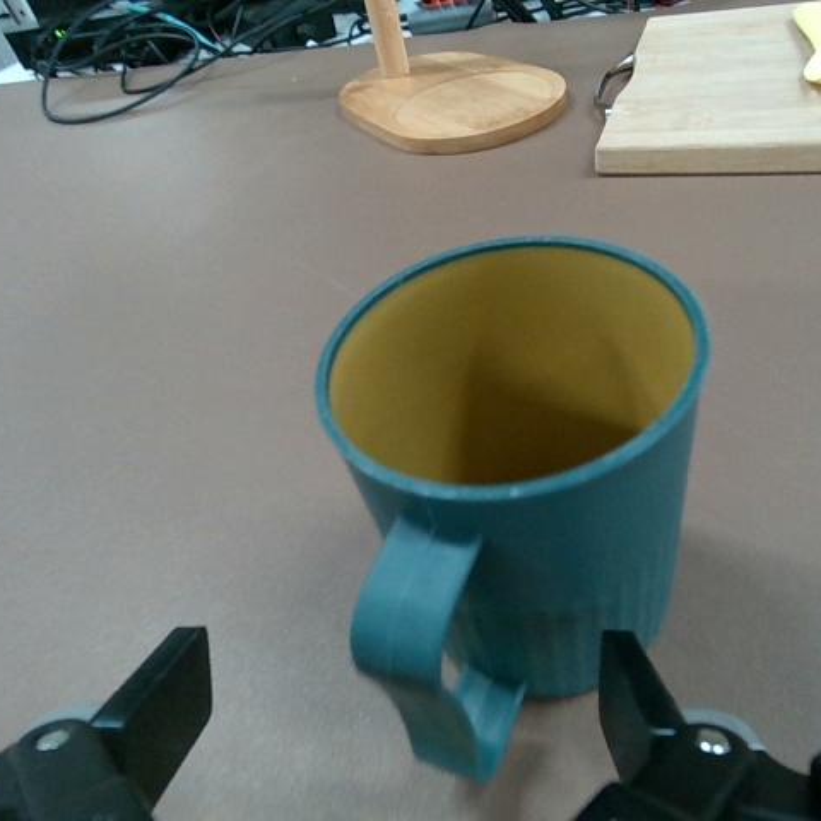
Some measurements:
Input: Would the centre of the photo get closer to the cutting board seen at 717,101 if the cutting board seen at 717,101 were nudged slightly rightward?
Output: no
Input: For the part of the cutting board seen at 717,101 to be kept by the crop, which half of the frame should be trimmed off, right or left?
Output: left
